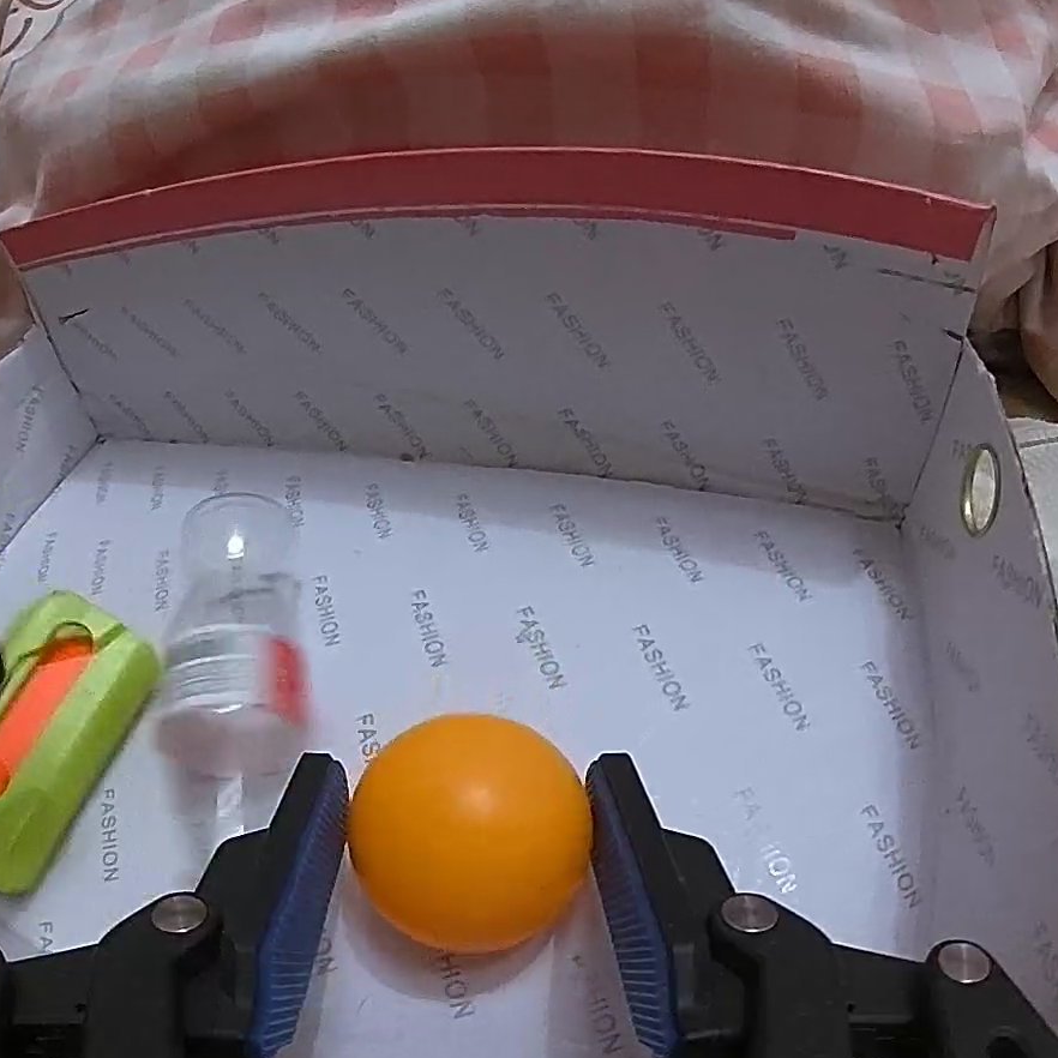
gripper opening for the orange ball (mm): 37
